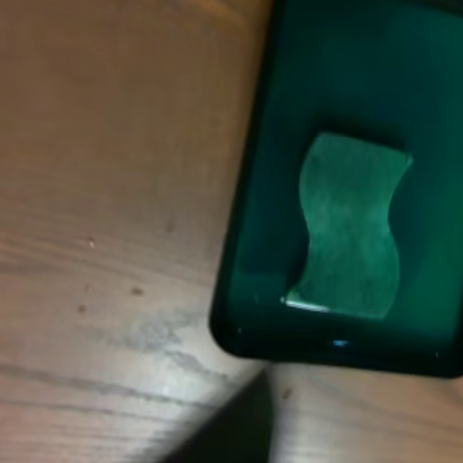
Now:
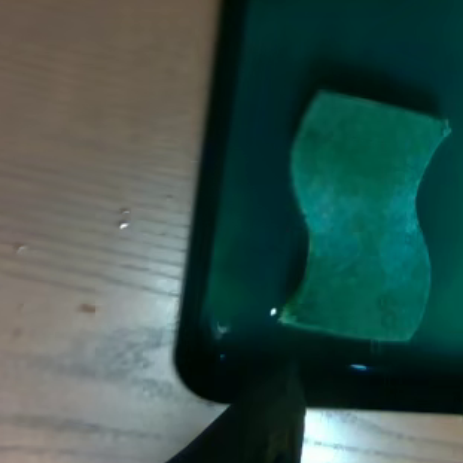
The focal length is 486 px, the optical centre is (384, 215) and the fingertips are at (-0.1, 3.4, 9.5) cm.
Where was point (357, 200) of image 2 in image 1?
[346, 210]
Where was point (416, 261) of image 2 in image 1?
[388, 257]
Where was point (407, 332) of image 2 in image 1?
[382, 311]
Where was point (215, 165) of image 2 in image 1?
[242, 185]
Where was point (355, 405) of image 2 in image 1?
[344, 364]
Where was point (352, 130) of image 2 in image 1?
[343, 158]
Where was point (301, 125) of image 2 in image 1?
[307, 155]
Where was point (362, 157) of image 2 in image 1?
[350, 178]
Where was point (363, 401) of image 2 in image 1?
[350, 362]
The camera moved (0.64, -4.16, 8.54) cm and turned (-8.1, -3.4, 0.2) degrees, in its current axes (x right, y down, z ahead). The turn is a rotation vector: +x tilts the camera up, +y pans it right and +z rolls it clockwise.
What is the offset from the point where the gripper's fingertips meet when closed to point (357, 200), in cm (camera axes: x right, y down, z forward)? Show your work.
Match in image 1: (346, 210)
Lens distortion: small
Corrected for the turn = (346, 210) rotated by (8.1, 3.4, -0.2) degrees = (375, 141)
Shift in y = 141 - 200 = -59 px
Pixels from centre = 141 - 215 = -74 px
Depth = (focal length * move down - pixels from centre * move ahead) / shift = (486 * (-4.16) - (-74) * 8.54) / (-59) = (-2021.76 - (-631.96)) / (-59) = -1389.8 / (-59) = 23.6 cm
Right of the camera = (x - centre x) * depth / focal length = (357 - 384) * 23.6 / 486 = -1.3 cm
Down from the camera = (y - centre y) * depth / focal length = (200 - 215) * 23.6 / 486 = -0.7 cm
From the fingertips = (right, down, depth) - fingertips = (-1.3, -0.7, 23.6) - (-0.1, 3.4, 9.5) = (-1.2, -4.1, 14.1) cm
Between the fingers? no
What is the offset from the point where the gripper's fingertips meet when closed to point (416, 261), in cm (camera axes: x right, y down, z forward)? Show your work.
Match in image 1: (388, 257)
Lens distortion: small
Corrected for the turn = (388, 257) rotated by (8.1, 3.4, -0.2) degrees = (417, 188)
Shift in y = 188 - 261 = -73 px
Pixels from centre = 188 - 215 = -27 px
Depth = (focal length * move down - pixels from centre * move ahead) / shift = (486 * (-4.16) - (-27) * 8.54) / (-73) = (-2021.76 - (-230.58)) / (-73) = -1791.18 / (-73) = 24.5 cm
Right of the camera = (x - centre x) * depth / focal length = (416 - 384) * 24.5 / 486 = 1.6 cm
Down from the camera = (y - centre y) * depth / focal length = (261 - 215) * 24.5 / 486 = 2.3 cm
From the fingertips = (right, down, depth) - fingertips = (1.6, 2.3, 24.5) - (-0.1, 3.4, 9.5) = (1.7, -1.1, 15.0) cm
Between the fingers? no
